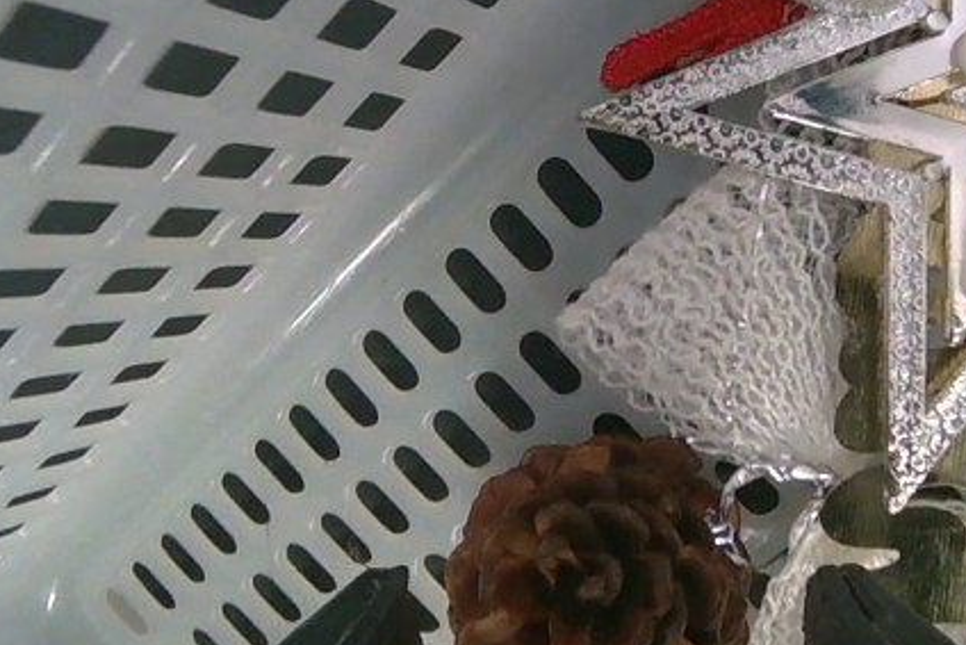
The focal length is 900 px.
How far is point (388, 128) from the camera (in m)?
0.110
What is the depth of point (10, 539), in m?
0.141
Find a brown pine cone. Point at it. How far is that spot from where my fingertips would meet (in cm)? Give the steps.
Where the fingertips would meet: pixel (613, 614), depth ≈ 9.6 cm
Brown pine cone: pixel (598, 632), depth ≈ 9.7 cm
Ahead = object depth - fingertip depth = 9.7 - 9.6 = 0.1 cm
Right of the fingertips ≈ -0.2 cm
Down from the fingertips ≈ 0.2 cm
Distance = sqrt(ahead^2 + right^2 + down^2) = sqrt(0.1^2 + (-0.2)^2 + 0.2^2) = 0.3 cm
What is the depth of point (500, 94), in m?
0.116
